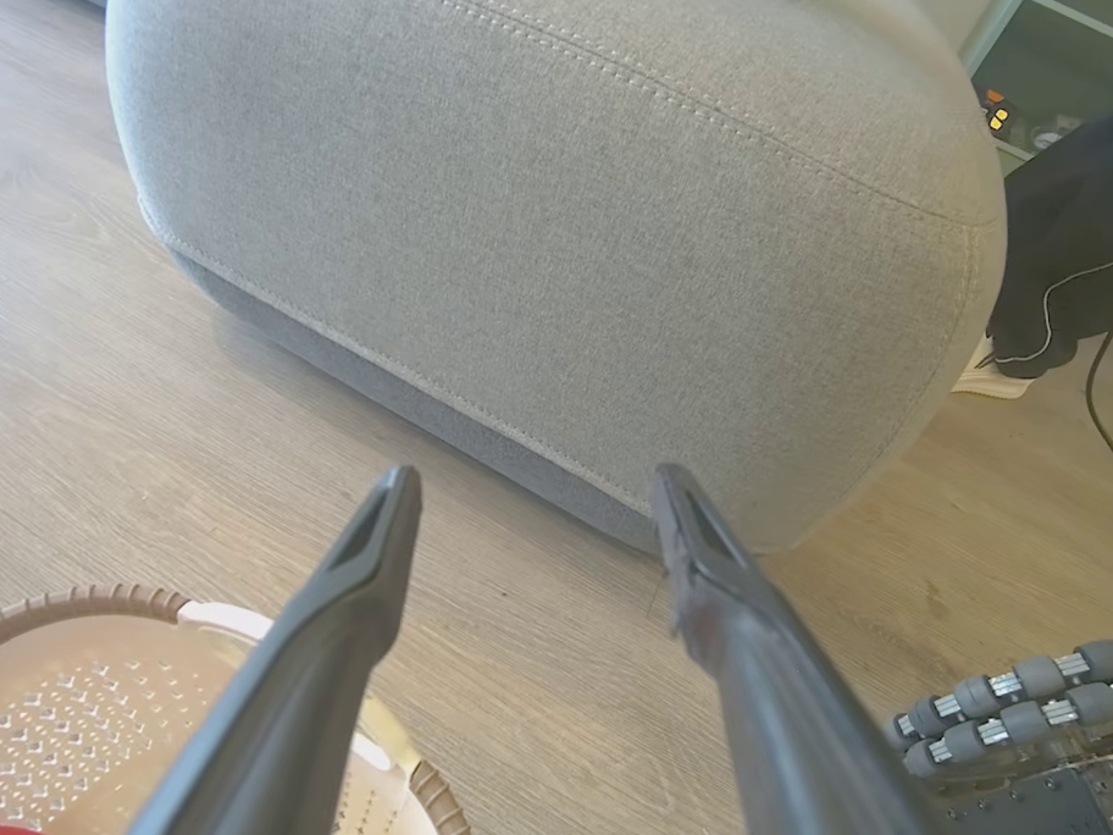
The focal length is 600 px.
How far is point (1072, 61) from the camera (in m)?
1.221
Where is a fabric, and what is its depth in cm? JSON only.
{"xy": [620, 205], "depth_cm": 28.5}
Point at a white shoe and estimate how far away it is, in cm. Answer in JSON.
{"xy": [983, 382], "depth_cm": 84.7}
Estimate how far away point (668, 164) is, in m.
0.272
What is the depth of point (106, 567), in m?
0.390
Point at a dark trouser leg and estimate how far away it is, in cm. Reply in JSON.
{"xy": [1053, 278], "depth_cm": 72.4}
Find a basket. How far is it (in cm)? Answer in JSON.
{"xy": [28, 726], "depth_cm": 24.7}
